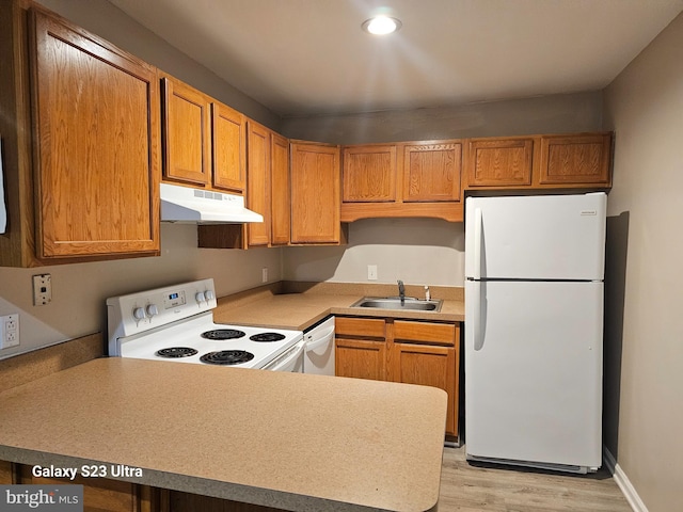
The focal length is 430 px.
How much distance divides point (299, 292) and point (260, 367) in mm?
1820

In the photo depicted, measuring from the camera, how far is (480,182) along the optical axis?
2959 millimetres

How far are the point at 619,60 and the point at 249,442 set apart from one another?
2716mm

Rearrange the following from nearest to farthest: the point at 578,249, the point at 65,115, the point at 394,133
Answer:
the point at 65,115, the point at 578,249, the point at 394,133

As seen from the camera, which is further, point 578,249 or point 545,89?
point 545,89

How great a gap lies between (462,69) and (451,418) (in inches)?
87.2

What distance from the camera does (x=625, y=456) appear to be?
7.88 feet

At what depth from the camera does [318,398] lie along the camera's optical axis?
1.42 m

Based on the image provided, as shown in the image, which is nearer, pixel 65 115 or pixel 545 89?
pixel 65 115

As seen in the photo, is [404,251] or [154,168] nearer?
[154,168]

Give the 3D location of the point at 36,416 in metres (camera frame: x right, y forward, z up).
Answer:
(-0.91, 1.28, -0.48)

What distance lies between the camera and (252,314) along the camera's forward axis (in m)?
2.79

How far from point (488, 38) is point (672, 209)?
1.18m

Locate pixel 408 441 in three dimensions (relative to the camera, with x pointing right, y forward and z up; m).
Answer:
(0.18, 1.12, -0.49)

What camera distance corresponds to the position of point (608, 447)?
2.66 m

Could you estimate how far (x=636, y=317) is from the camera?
7.55ft

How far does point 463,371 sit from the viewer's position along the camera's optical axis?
2975 millimetres

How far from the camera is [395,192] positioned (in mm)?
3131

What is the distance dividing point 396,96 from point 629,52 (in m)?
1.39

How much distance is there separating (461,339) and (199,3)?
2.42 meters

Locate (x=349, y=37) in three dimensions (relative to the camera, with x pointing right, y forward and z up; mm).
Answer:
(40, 2141, 1091)

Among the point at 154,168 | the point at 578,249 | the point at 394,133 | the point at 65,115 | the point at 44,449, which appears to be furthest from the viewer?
the point at 394,133

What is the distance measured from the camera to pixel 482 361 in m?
2.58
